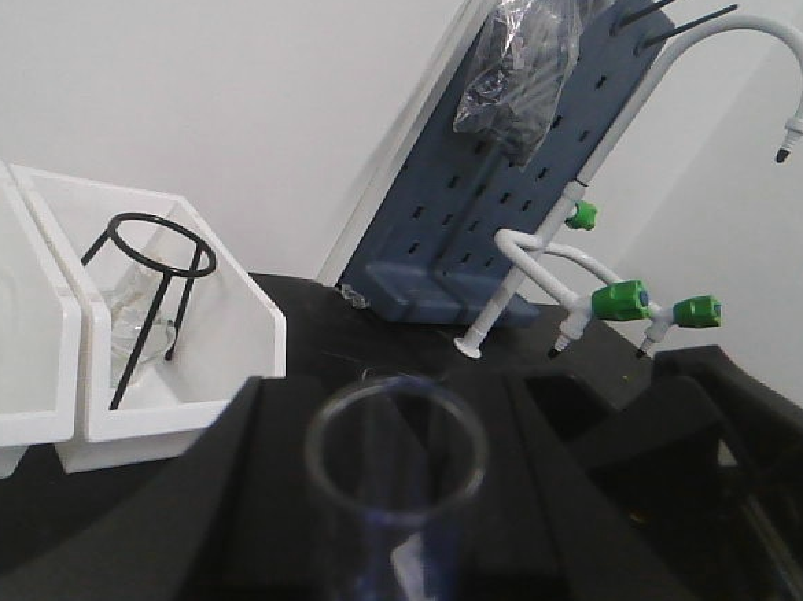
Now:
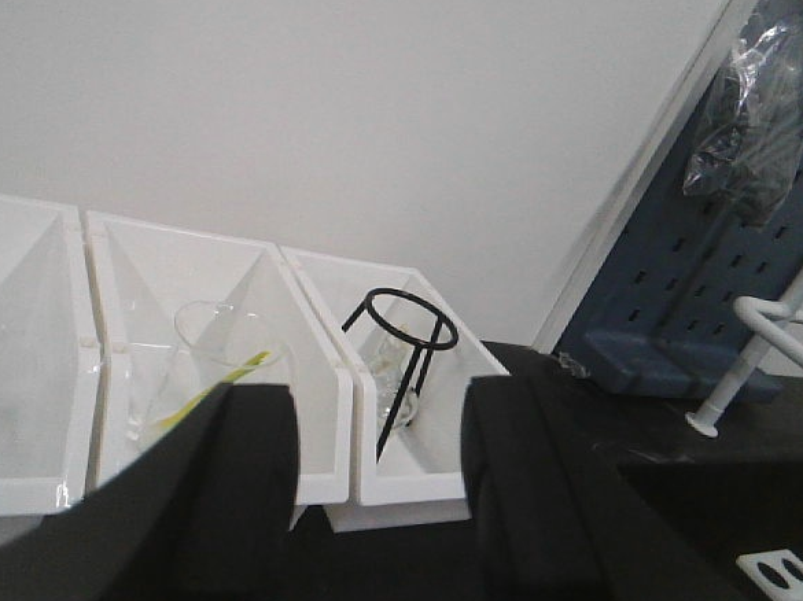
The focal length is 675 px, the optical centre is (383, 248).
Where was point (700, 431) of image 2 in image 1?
[466, 353]
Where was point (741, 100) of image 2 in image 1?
[507, 43]
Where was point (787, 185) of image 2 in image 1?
[545, 128]
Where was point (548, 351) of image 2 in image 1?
[332, 284]
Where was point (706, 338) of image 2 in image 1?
[477, 269]
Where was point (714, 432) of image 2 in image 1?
[478, 354]
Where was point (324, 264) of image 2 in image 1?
[68, 186]
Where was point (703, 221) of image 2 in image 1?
[475, 159]
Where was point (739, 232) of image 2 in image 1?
[506, 171]
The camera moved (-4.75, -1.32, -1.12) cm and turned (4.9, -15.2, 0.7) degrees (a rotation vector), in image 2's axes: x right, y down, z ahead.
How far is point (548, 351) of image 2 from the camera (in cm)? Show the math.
Match in image 1: (332, 284)
Lens distortion: small
Without the rotation = (332, 284) rotated by (-4.9, 15.2, -0.7) degrees = (514, 343)
Parallax in x = 514 - 548 = -34 px
Pixels from centre = 514 - 383 = 131 px
Depth = (focal length × move right - pixels from centre × move ahead) / parallax = (675 × (-4.75) - 131 × (-1.12)) / (-34) = (-3206.25 - (-146.72)) / (-34) = -3059.53 / (-34) = 90.0 cm
